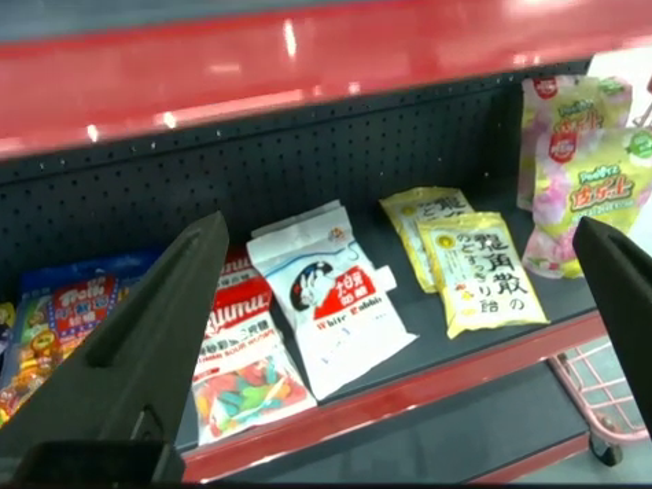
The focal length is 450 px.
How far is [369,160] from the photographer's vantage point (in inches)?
25.44

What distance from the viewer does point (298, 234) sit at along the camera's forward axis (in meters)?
0.592

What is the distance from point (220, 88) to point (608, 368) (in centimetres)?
113.3

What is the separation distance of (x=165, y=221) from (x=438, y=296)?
372 mm

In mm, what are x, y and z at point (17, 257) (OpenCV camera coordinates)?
(-377, 16, 593)

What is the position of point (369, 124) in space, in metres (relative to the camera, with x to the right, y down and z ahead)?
(0.060, -0.160, 0.606)

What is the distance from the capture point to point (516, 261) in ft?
1.930

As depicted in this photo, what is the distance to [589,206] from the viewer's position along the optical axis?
1.729 feet

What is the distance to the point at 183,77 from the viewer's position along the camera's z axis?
20.1 centimetres

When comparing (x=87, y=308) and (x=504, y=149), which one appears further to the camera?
(x=504, y=149)

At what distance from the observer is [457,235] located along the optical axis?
2.022 feet

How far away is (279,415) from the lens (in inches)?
19.29

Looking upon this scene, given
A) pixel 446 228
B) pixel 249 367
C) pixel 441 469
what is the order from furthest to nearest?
pixel 441 469
pixel 446 228
pixel 249 367

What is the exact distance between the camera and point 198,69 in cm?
20.1

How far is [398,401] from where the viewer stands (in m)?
0.520

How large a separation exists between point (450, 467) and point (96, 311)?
0.635 m

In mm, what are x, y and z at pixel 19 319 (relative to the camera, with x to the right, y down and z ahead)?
(-353, 88, 561)

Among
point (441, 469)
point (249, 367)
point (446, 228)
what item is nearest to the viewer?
point (249, 367)

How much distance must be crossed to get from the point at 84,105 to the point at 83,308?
1.415ft

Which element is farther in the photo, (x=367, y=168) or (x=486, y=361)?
(x=367, y=168)

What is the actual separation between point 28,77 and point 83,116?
0.073 ft

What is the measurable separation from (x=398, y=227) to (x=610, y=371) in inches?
28.96
